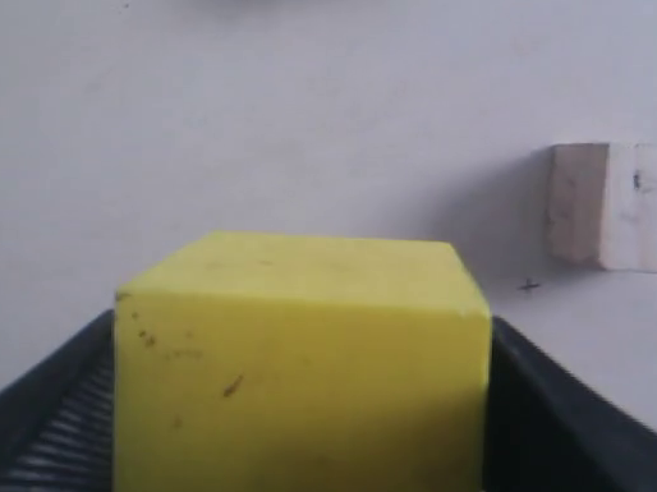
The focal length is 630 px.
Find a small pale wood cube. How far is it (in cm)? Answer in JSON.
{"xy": [630, 207], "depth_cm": 25.0}
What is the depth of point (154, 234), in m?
0.292
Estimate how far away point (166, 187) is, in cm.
29.0
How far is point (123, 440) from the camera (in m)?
0.093
